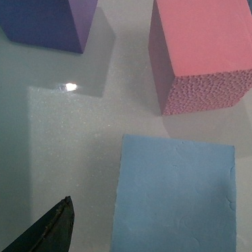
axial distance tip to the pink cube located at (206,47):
84 mm
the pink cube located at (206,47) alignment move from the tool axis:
23 mm to the right, then 37 mm up
